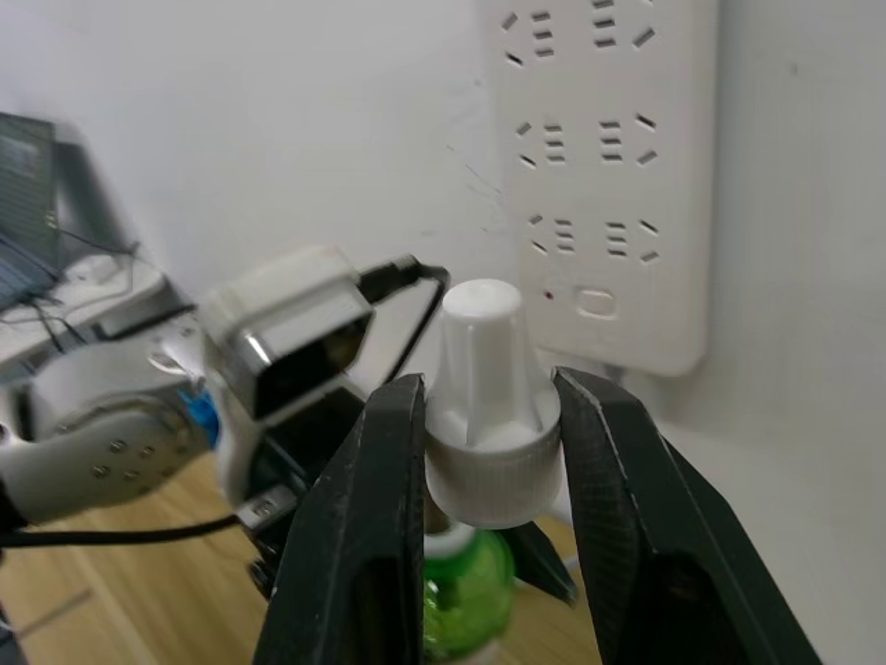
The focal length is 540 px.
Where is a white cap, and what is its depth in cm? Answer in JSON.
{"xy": [486, 396], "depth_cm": 9.1}
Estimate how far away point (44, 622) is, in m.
0.367
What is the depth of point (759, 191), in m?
0.211
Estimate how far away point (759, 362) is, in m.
0.245
